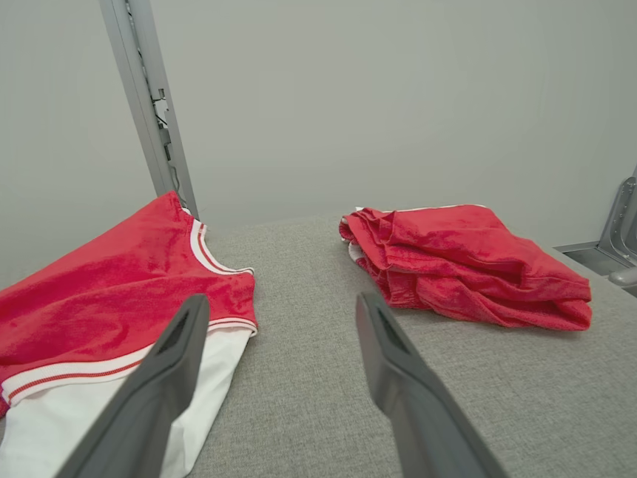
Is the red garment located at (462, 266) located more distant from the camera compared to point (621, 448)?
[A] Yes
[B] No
A
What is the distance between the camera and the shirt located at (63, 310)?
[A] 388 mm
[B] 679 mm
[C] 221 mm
C
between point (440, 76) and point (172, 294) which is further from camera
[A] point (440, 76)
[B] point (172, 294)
A
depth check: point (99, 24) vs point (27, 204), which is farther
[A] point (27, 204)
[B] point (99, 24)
A
